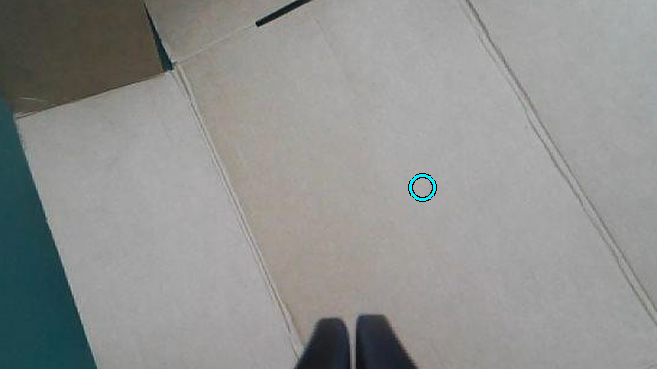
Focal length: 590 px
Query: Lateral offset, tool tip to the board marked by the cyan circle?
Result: For the board marked by the cyan circle: 45 millimeters to the right.
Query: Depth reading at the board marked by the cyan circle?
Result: About 342 millimeters from the camera.
